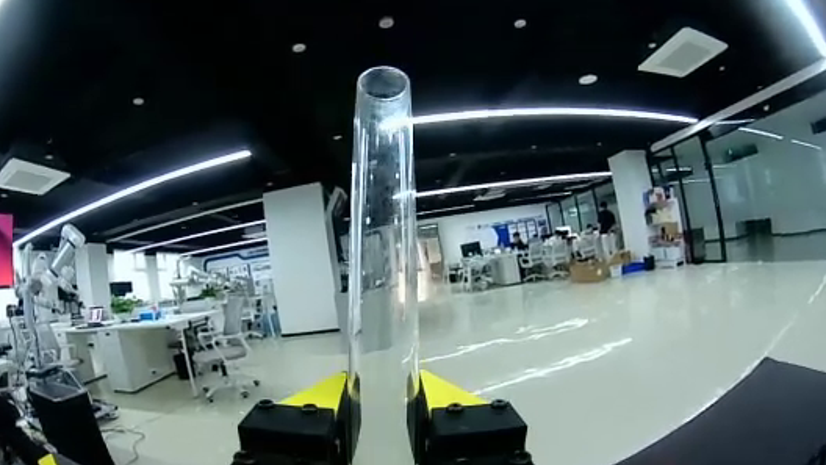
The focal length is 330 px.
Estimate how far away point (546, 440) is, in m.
1.415
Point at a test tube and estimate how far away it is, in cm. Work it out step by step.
Location: (384, 374)
Edge pixels: (349, 343), (416, 343)
Size in pixels = 416 - 349 = 67 px
Actual size: about 2.2 cm
Distance = focal length * actual size / size in pixels = 330 * 2.2 / 67 = 10.8 cm
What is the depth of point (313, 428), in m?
0.079
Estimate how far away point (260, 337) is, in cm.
503.4
